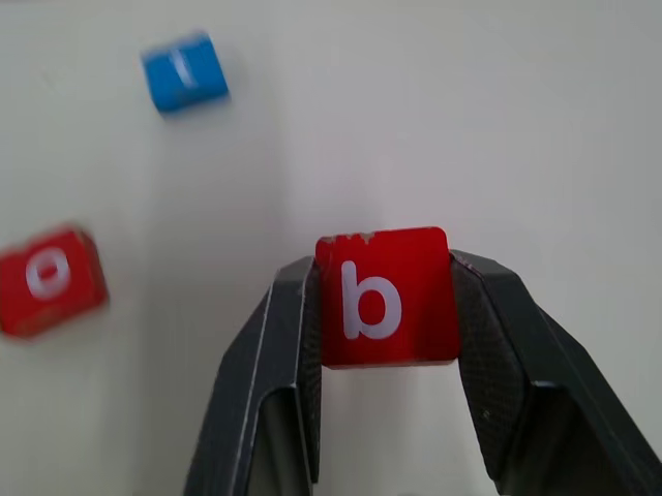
Estimate the camera's range to the spot at <224, 362>. Report lengths in millimeters. Tell me briefly.
I'd estimate 66 mm.

Estimate, in the real 3D scene, the distance from the spot at <237, 380> to the spot at <371, 307>. Report lengths in millimeters. Tell me briefly.
About 41 mm, straight-line.

how far away is the spot at <515, 478> from the camera in this shot
Report lengths in millimeters. Tell me briefly.
The camera is 66 mm from the spot at <515, 478>.

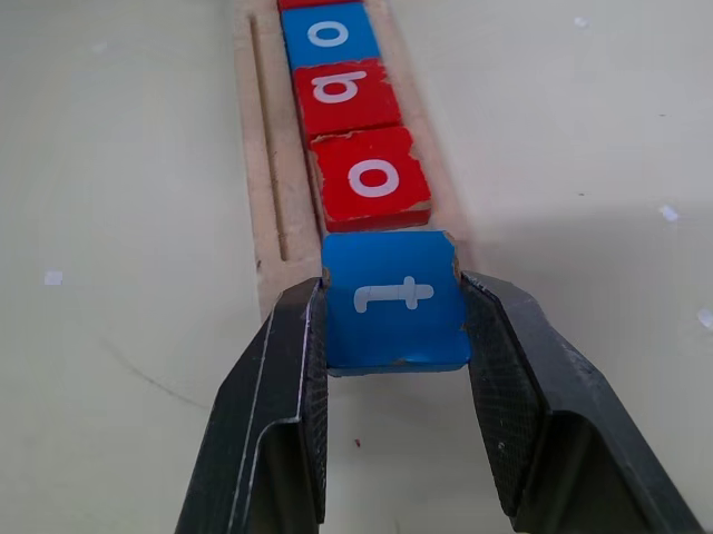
Estimate the camera's range to the spot at <316, 342>. Report lengths in millimeters. Tell me briefly.
I'd estimate 79 mm.

Estimate, in the real 3D scene, the distance from the spot at <433, 491> to the spot at <531, 307>. Report lengths in millimeters. Tell me briefly.
About 48 mm, straight-line.

how far away is the spot at <260, 17> from the camera in this shot
Report lengths in millimeters. Tell me briefly.
The camera is 166 mm from the spot at <260, 17>.

